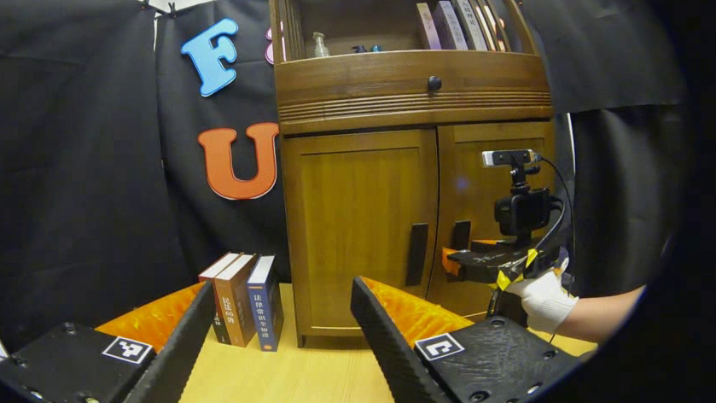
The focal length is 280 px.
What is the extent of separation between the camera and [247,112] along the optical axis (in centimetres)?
87.9

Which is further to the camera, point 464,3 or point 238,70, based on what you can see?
point 238,70

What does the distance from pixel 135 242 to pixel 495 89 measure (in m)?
1.147

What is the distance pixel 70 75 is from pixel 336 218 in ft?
3.016

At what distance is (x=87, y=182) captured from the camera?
0.516 meters

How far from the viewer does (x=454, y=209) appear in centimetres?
50.5

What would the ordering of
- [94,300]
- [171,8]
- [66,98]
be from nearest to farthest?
[66,98] < [94,300] < [171,8]

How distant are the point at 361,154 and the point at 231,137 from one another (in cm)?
65.1

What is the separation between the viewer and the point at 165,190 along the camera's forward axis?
869 mm

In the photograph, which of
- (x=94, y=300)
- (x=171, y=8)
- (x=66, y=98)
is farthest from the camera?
(x=171, y=8)

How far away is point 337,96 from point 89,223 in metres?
0.826

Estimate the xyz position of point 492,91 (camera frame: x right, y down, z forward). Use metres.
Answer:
(0.277, -0.219, 0.447)

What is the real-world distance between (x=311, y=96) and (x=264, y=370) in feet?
2.265

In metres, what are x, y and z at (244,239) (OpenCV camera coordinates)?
(-0.438, 0.182, 1.005)

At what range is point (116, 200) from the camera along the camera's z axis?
2.078 ft

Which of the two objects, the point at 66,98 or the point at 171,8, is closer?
the point at 66,98

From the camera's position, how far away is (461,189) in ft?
1.629

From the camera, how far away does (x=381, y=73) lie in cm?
43.7

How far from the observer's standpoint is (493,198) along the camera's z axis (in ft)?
1.659

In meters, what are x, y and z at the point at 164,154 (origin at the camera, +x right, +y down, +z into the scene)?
(-0.767, -0.195, 0.876)

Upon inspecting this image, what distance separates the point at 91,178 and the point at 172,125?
1.411 feet

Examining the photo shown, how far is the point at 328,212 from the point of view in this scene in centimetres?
49.9

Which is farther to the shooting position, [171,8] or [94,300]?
[171,8]
